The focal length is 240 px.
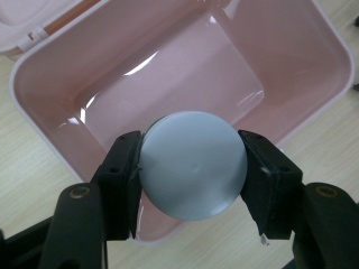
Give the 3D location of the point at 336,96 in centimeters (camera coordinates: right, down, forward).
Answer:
(11.9, -2.9, 19.2)

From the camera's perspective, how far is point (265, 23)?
246 millimetres

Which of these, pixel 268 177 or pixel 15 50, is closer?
pixel 268 177

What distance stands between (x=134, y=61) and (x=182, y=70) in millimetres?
59

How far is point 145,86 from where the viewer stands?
290 mm

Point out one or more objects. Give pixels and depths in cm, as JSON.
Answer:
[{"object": "open pink box", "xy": [43, 91], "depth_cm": 20.1}, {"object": "can", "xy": [192, 165], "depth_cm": 8.6}]

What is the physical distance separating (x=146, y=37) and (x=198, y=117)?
233mm

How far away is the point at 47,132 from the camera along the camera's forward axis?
0.535 feet

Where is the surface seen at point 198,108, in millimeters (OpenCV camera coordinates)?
(22, -33, 302)

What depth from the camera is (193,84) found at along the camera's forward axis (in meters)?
0.300

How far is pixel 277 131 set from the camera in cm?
21.0

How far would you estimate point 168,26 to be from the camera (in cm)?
29.2

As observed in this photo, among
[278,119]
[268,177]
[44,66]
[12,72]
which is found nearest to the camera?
[268,177]

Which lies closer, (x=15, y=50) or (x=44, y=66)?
(x=15, y=50)

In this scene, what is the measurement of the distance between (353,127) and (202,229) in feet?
0.819

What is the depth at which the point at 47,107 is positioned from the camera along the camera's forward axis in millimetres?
203

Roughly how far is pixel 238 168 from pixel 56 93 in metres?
0.213

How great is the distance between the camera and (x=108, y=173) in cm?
7.1
